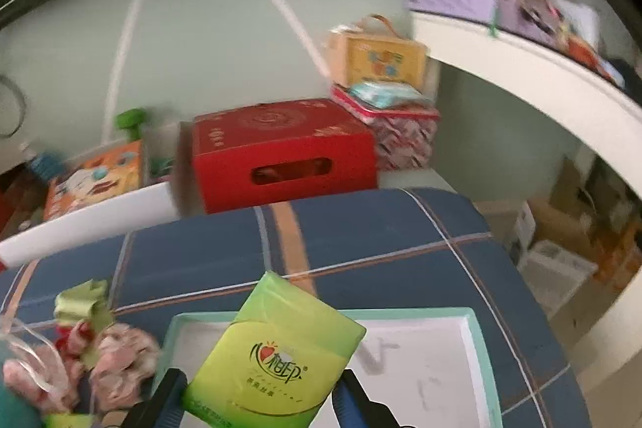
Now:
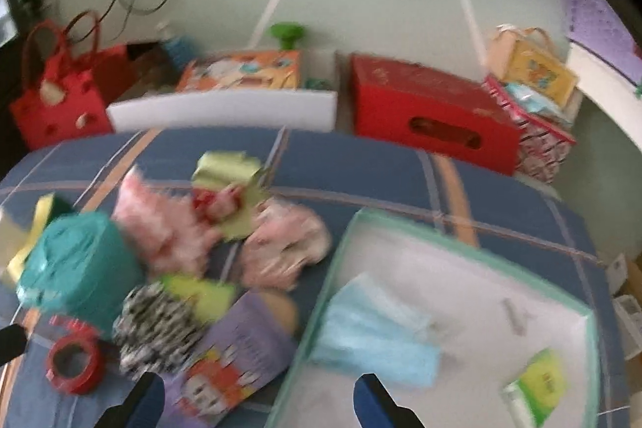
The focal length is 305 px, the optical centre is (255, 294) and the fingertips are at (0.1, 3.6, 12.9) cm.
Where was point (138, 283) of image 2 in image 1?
[32, 426]
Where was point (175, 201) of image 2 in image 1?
[43, 347]
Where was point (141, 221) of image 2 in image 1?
[19, 378]
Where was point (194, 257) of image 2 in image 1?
[61, 397]
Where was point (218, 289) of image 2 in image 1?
[84, 419]
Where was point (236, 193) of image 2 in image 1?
[84, 328]
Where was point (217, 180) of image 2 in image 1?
[70, 317]
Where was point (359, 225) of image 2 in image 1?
[181, 328]
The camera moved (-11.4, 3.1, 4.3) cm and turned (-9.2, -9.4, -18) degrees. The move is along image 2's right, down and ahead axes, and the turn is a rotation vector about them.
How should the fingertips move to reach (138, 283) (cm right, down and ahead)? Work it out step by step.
In image 1: (32, 426)
Lens distortion: too large to triangulate
Estimated depth ≈ 24.2 cm
Right of the camera ≈ -9.8 cm
Down from the camera ≈ -0.9 cm
From the fingertips = (right, down, depth) − fingertips = (-9.8, -0.9, 24.2) − (0.1, 3.6, 12.9) = (-9.9, -4.5, 11.3) cm
Is that point where the fingertips would close? no
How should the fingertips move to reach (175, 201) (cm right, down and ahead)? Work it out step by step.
In image 1: (43, 347)
Lens distortion: too large to triangulate
Estimated depth ≈ 26.0 cm
Right of the camera ≈ -7.3 cm
Down from the camera ≈ -8.5 cm
From the fingertips = (right, down, depth) − fingertips = (-7.3, -8.5, 26.0) − (0.1, 3.6, 12.9) = (-7.4, -12.1, 13.1) cm
Is that point where the fingertips would close? no
